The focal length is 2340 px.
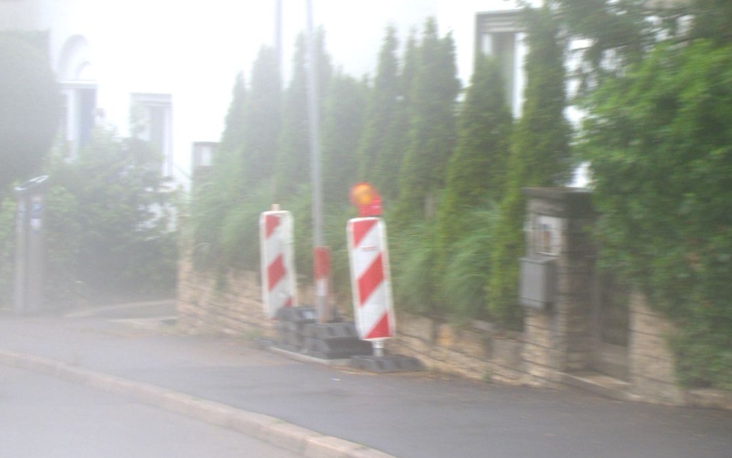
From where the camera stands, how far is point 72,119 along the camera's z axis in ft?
107

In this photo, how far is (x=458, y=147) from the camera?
19847 mm

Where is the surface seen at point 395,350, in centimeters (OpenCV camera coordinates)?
(25, 101, 1967)

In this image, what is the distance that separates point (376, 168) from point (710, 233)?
24.7 feet

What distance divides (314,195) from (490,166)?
15.4 feet

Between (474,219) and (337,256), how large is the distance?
2059 mm

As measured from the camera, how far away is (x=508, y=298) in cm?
1817

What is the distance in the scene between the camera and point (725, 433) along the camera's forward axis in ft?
49.4

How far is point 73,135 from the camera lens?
107 ft

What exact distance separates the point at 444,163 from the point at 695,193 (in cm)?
527

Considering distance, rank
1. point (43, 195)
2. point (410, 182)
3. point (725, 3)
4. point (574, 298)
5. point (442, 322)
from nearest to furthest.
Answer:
point (574, 298)
point (725, 3)
point (442, 322)
point (410, 182)
point (43, 195)

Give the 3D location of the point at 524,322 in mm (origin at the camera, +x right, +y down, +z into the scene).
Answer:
(1193, 700, 17611)

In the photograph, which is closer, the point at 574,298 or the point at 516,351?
the point at 574,298

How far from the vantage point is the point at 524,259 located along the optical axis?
17784mm

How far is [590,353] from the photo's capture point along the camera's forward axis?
55.1 feet

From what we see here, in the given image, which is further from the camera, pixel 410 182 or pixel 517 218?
pixel 410 182

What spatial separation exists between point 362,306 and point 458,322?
2.43 meters

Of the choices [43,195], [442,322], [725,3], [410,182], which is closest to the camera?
[725,3]

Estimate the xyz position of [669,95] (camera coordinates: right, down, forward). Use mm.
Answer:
(1936, -845, 14992)

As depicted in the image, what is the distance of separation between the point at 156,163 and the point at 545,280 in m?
15.1

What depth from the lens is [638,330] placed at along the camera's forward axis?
1655 centimetres

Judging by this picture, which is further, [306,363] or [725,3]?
[306,363]

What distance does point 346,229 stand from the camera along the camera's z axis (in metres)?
21.7
